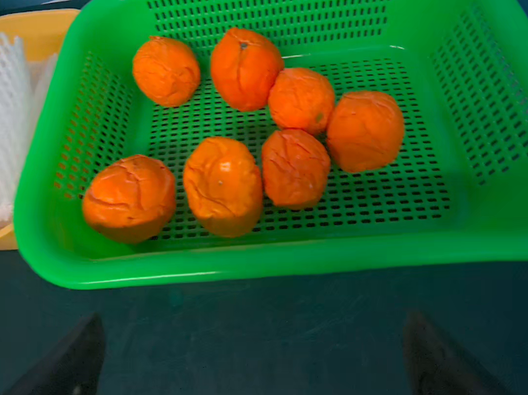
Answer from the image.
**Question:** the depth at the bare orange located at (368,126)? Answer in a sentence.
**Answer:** The range from the camera to the bare orange located at (368,126) is 259 mm.

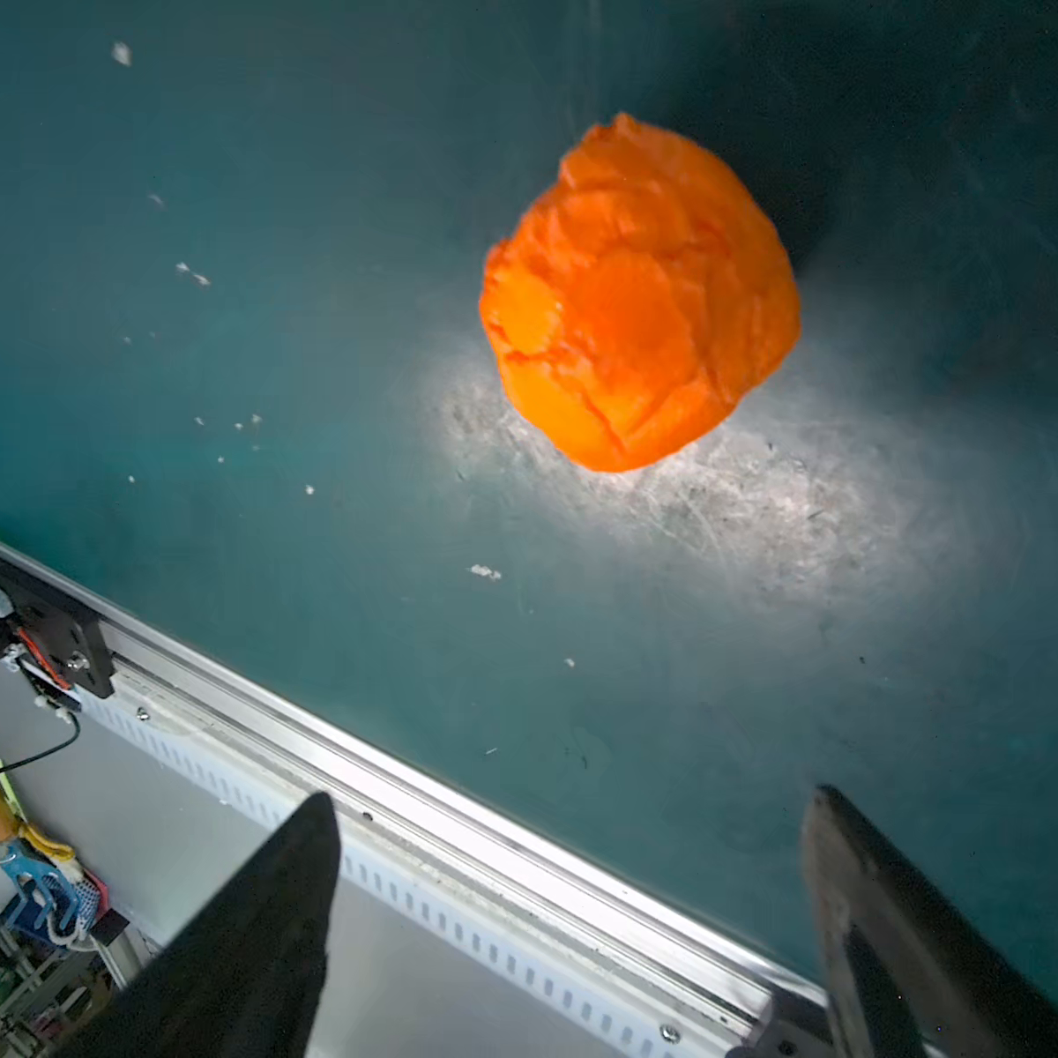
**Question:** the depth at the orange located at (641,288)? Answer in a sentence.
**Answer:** The range from the camera to the orange located at (641,288) is 100 mm.

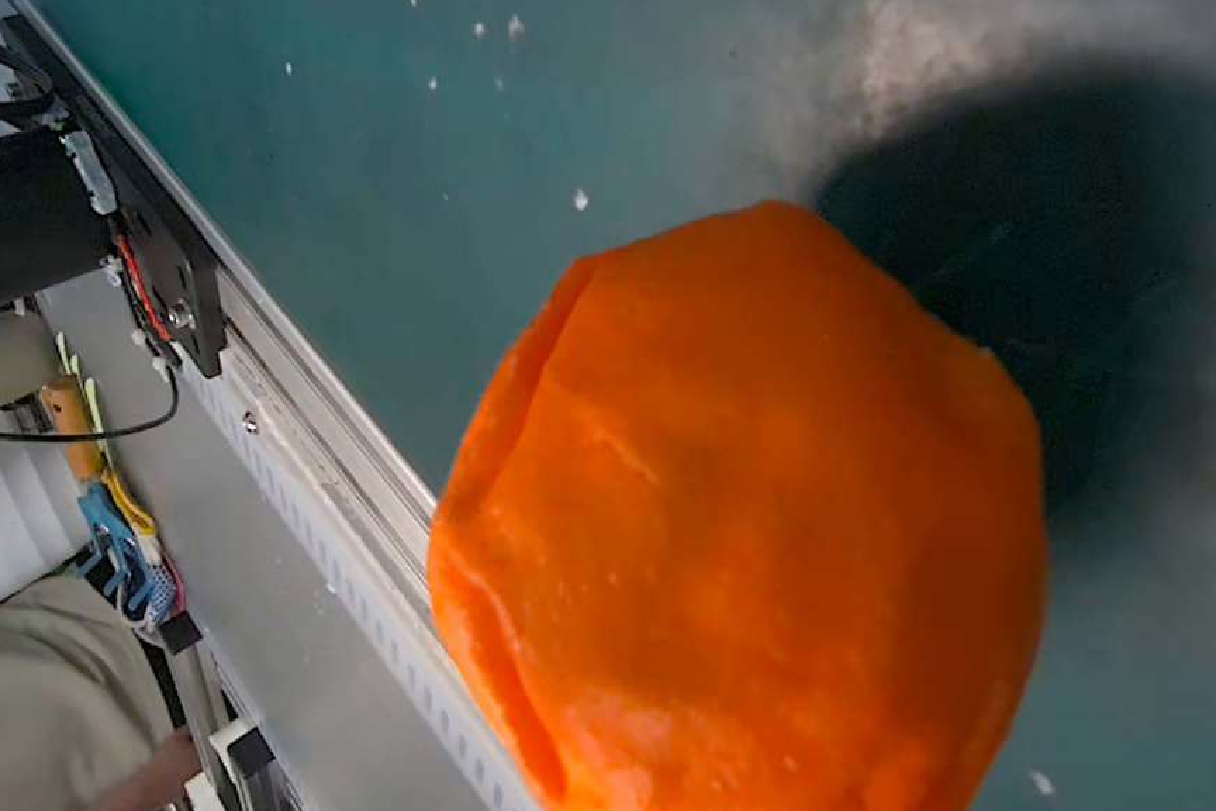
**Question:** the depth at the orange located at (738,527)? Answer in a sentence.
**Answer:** The range from the camera to the orange located at (738,527) is 87 mm.

